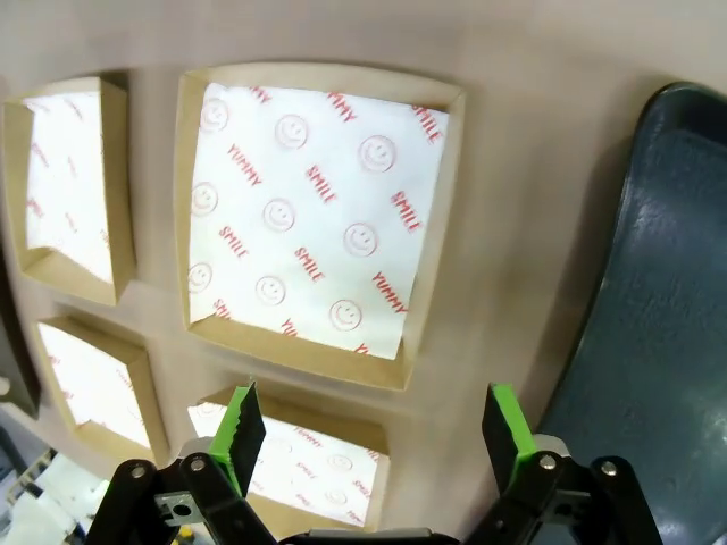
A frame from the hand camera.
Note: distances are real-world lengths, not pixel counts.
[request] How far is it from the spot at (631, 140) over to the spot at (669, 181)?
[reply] ~2.9 cm
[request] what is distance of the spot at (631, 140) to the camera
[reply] ~15.2 cm
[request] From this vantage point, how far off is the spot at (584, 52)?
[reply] ~14.2 cm
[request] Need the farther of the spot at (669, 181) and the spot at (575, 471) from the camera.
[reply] the spot at (669, 181)
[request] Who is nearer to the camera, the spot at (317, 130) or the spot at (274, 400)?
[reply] the spot at (317, 130)
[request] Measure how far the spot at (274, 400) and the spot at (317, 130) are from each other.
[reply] ~17.4 cm
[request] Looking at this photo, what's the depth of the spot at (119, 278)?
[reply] ~23.3 cm
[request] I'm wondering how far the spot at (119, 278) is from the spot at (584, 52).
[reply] ~28.7 cm
